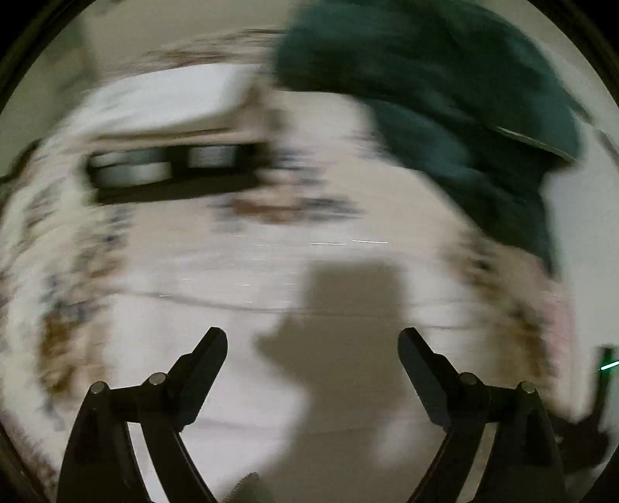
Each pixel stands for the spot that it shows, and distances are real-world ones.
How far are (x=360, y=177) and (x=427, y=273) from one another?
0.408ft

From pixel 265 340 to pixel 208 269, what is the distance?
0.073 m

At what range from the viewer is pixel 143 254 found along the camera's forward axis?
0.178m

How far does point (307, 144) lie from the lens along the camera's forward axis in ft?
0.845

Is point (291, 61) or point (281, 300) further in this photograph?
point (291, 61)

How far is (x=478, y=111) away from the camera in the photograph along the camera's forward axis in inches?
9.53

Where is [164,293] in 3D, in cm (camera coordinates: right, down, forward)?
(-11.9, 2.4, 16.6)

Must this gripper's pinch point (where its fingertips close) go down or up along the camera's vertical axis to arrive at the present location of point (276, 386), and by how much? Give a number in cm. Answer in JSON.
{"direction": "down", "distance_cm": 5.0}

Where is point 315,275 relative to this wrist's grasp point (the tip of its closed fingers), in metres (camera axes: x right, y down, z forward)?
(0.003, -0.025, 0.058)

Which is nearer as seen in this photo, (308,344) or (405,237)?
(308,344)

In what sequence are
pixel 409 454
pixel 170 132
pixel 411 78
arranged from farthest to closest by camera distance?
pixel 411 78, pixel 170 132, pixel 409 454

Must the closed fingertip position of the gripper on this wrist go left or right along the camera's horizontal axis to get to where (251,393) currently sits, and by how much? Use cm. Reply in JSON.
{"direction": "left", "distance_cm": 4.1}

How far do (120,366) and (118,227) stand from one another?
0.142 m

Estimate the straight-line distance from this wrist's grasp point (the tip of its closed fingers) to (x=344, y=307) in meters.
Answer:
0.057

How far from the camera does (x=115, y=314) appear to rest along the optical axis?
0.492ft

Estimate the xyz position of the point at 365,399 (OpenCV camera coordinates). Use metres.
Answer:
(0.040, 0.100, 0.151)

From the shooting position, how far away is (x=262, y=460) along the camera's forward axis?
0.122 m

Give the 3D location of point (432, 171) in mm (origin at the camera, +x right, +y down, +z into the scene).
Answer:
(157, -120, 263)

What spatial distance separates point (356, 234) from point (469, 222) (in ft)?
0.531

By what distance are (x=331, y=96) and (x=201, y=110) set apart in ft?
0.768

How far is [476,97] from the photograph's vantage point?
23.6 cm

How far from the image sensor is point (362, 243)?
20.7 cm

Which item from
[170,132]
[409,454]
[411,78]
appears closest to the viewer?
[409,454]

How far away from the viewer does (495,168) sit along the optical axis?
25.7cm

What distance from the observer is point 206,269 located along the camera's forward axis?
0.179 meters

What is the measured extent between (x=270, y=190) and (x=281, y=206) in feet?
0.075

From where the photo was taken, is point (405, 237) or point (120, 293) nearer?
point (120, 293)
